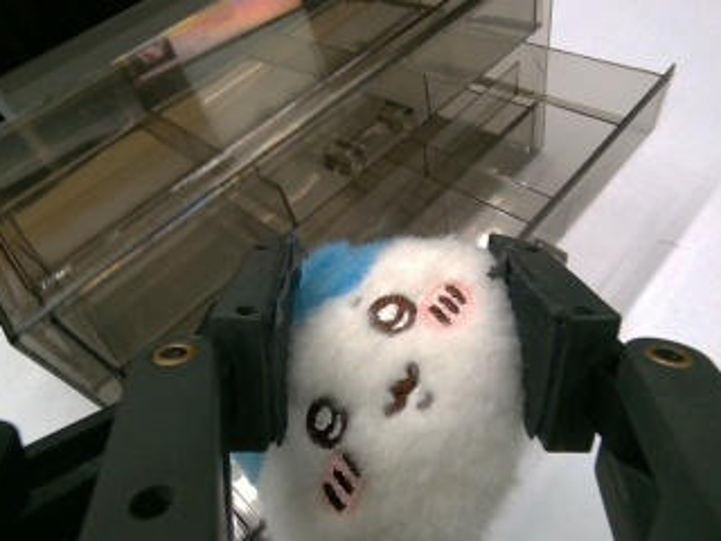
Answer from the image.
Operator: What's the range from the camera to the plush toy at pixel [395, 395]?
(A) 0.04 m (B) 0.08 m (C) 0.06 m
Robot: (B)
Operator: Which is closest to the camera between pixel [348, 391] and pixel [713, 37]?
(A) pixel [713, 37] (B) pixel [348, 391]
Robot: (B)
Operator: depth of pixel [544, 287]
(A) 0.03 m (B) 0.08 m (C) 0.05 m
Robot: (B)
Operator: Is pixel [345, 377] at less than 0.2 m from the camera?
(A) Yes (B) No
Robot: (A)
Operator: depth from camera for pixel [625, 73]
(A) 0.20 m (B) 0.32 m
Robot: (A)
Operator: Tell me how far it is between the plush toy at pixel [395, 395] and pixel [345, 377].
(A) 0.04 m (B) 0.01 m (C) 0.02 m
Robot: (B)
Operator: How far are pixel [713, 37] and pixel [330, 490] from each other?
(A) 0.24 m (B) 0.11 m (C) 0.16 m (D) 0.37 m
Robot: (D)
